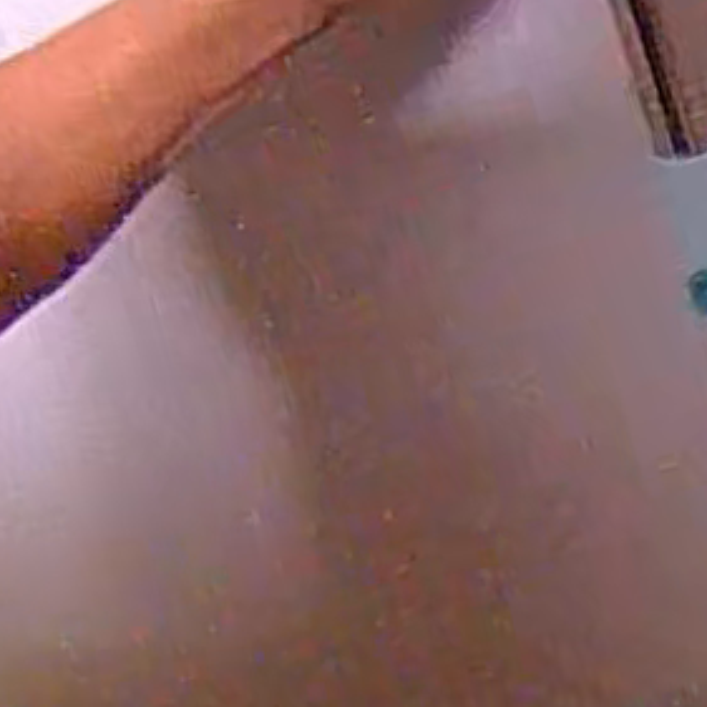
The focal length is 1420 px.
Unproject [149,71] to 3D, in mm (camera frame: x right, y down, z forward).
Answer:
(-55, -74, 395)

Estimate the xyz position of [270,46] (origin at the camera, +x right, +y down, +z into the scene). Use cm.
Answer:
(-2.2, -8.2, 39.9)

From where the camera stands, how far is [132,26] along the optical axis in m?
0.391

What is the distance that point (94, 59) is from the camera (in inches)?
15.42

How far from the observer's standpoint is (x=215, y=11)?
0.393 meters

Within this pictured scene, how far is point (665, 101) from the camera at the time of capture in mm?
534

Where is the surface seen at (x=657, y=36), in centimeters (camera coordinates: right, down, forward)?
(10.6, -10.8, 51.1)

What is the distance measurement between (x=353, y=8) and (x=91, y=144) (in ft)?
0.271

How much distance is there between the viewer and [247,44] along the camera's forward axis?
39.7cm

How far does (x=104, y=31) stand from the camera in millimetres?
391

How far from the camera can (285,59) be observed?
409 mm

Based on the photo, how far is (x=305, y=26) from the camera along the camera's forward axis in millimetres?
403

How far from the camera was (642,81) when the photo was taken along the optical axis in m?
0.523
